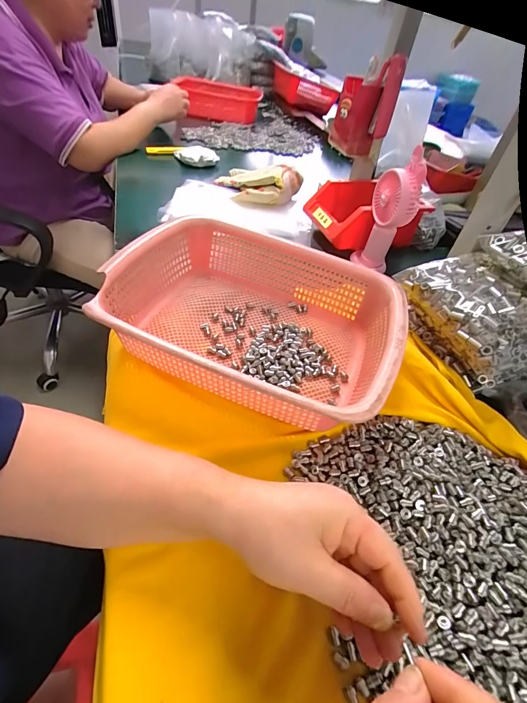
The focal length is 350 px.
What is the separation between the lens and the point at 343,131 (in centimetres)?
59.2

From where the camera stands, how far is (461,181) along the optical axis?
773 millimetres

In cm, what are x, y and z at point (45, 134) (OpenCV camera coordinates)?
(-47.0, -46.8, 74.6)

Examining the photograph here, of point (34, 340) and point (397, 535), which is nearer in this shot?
point (397, 535)

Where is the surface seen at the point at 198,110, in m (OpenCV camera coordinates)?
(-0.200, -0.747, 1.072)

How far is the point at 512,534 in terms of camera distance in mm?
274

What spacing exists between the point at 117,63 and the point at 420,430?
2.170m

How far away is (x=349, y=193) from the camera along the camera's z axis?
24.93 inches

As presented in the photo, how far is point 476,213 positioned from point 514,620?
40.4 cm

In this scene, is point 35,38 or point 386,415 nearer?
point 386,415

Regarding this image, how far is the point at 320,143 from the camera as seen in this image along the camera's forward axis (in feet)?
3.615

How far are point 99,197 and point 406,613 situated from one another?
1.141 meters

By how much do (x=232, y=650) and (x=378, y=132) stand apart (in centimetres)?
67.4

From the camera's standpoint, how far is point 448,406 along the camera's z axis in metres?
0.368

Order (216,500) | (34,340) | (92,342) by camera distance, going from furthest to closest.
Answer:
(92,342) > (34,340) > (216,500)

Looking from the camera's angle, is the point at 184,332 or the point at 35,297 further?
the point at 35,297

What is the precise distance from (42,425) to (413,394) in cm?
34.2

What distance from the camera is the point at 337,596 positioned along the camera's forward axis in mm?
184

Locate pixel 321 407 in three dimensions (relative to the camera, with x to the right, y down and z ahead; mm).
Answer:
(44, 43, 263)

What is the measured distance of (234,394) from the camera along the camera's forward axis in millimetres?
321

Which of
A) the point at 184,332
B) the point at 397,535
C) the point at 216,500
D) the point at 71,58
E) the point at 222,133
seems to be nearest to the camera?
the point at 216,500

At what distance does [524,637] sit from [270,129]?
4.123 feet

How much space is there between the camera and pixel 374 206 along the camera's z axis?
0.528 m
